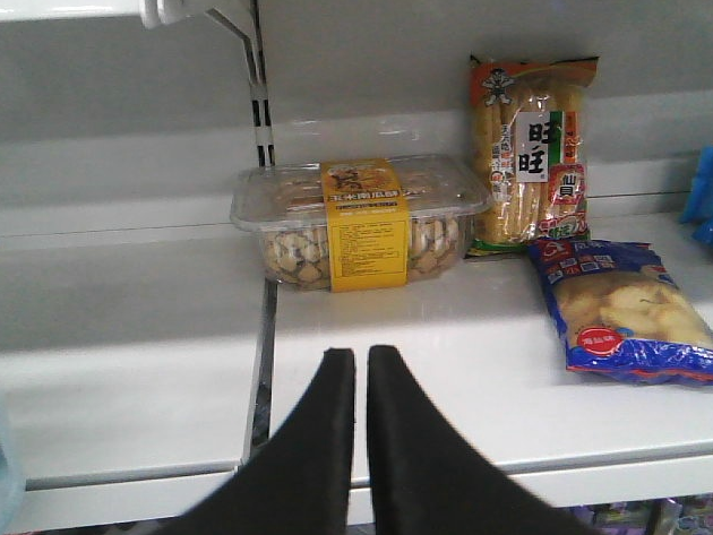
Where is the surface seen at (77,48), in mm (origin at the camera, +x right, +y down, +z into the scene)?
(-280, -221, 562)

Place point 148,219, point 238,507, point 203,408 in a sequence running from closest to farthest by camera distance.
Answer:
point 238,507 → point 203,408 → point 148,219

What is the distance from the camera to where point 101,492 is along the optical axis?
36.4cm

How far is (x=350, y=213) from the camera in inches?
19.11

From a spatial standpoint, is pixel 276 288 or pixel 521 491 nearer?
pixel 521 491

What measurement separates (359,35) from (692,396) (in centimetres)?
43.5

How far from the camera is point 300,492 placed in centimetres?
6.8

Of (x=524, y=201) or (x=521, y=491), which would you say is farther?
(x=524, y=201)

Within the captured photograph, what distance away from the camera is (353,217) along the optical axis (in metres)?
0.485

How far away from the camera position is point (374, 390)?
0.320 feet

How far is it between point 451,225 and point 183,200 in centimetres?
31.4

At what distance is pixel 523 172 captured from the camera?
570 millimetres

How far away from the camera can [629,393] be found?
403mm

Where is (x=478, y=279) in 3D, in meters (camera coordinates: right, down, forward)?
(0.119, 0.012, 0.551)

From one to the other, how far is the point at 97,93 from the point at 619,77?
0.553 m

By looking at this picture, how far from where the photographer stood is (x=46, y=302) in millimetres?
555

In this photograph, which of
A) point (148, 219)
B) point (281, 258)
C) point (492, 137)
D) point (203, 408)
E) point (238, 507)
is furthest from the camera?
point (148, 219)

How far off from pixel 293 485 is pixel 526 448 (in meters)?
0.329

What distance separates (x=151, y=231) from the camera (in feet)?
2.151

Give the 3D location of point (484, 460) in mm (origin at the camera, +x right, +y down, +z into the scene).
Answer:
(17, 26, 77)

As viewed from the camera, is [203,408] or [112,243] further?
[112,243]

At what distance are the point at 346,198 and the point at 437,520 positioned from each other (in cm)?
45.7

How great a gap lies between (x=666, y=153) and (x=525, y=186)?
0.675 ft
